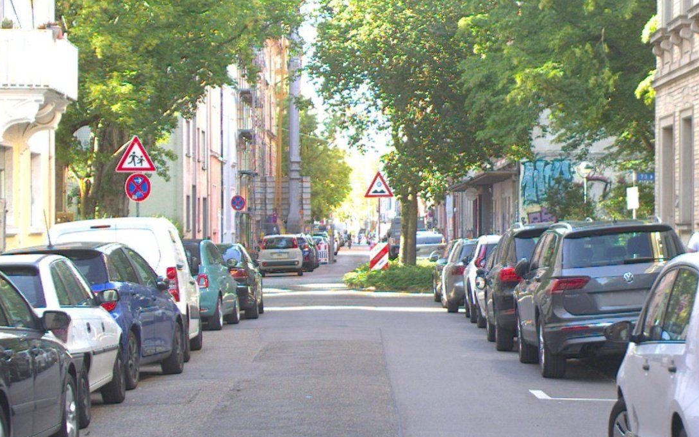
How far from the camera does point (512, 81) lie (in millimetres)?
54389

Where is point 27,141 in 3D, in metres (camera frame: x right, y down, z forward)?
(-5.86, -1.39, 40.09)

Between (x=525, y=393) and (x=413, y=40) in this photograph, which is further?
(x=413, y=40)

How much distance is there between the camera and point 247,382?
2167 cm

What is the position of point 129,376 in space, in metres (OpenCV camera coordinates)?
(-1.95, 1.39, 19.41)

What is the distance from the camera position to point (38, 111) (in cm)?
3820

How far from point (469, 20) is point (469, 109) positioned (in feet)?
8.15

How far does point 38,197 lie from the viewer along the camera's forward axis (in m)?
40.8

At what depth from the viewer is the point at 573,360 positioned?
920 inches

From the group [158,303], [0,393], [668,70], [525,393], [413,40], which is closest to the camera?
[0,393]

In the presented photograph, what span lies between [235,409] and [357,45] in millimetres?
41445

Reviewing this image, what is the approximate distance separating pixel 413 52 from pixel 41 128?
738 inches

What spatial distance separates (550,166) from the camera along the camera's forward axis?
253ft

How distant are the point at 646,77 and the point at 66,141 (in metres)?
12.4

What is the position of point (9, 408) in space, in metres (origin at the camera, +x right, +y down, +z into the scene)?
(-1.87, 1.04, 12.12)

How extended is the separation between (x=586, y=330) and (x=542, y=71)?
21.7m

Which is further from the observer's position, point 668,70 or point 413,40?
point 413,40

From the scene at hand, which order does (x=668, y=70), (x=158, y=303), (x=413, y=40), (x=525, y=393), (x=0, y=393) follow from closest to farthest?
1. (x=0, y=393)
2. (x=525, y=393)
3. (x=158, y=303)
4. (x=668, y=70)
5. (x=413, y=40)

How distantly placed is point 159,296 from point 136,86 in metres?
25.7

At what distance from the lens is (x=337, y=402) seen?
1893 cm

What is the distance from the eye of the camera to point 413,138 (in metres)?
64.2

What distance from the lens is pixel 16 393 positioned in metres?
12.7

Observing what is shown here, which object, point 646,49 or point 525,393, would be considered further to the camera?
point 646,49
